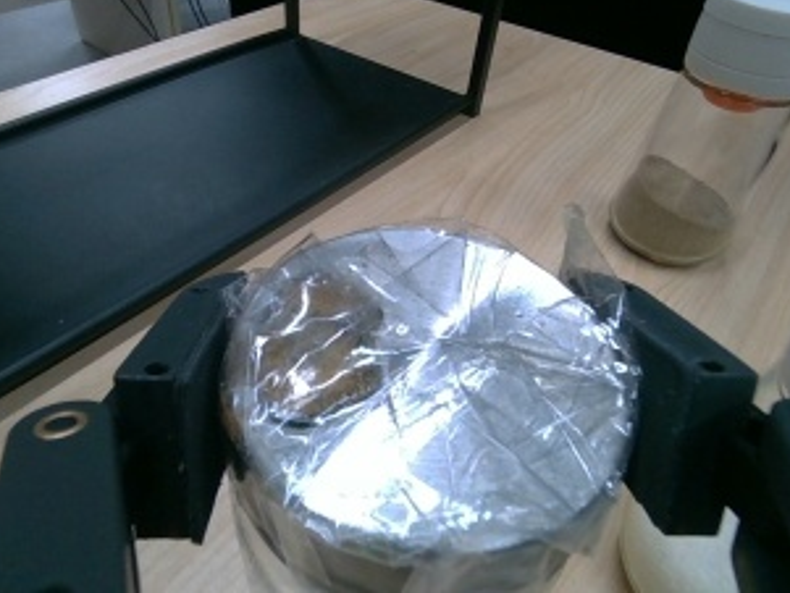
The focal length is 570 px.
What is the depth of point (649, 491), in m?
0.079
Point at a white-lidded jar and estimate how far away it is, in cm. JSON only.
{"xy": [778, 22], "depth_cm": 27.6}
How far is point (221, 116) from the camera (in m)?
0.468
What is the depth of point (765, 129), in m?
0.311
